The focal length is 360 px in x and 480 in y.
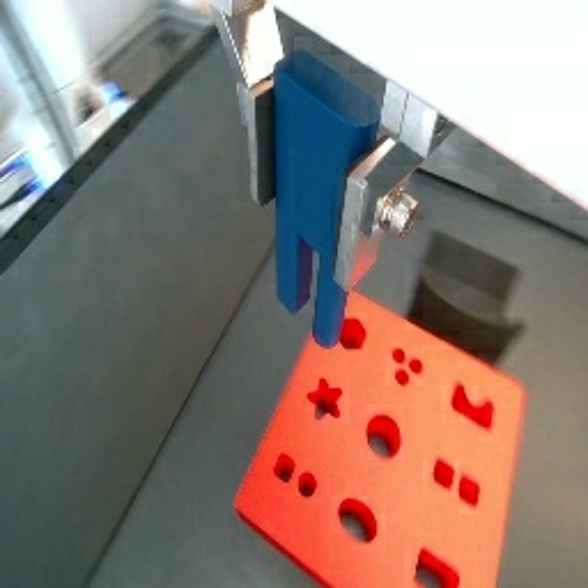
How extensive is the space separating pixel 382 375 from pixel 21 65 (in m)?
0.602

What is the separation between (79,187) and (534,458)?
0.547m

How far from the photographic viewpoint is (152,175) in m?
0.427

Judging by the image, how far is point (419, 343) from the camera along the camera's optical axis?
0.415m

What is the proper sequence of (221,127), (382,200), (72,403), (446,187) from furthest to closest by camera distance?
(446,187) → (221,127) → (72,403) → (382,200)

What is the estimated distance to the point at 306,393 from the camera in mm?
391

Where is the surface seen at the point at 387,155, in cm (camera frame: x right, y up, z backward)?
(2.9, 3.1, -10.5)

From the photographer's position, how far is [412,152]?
0.103m

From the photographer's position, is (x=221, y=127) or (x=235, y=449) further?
(x=221, y=127)

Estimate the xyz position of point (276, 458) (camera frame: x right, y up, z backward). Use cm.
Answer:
(-1.0, -12.2, -36.2)

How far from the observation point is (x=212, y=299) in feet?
1.544

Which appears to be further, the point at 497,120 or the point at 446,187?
the point at 446,187

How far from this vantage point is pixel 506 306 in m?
0.483

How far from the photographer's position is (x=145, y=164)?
422 mm

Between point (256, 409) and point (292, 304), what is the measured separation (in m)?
0.272

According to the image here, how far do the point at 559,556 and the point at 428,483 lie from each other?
0.150 meters

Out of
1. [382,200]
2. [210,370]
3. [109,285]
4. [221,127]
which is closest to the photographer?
[382,200]

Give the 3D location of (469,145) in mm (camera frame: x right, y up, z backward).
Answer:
(293, 182, -573)

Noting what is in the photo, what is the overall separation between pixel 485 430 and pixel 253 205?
0.360m

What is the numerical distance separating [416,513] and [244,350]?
24.6 cm

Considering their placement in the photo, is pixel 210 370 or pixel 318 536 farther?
pixel 210 370

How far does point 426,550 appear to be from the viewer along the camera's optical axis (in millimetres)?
324

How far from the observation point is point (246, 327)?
1.603ft
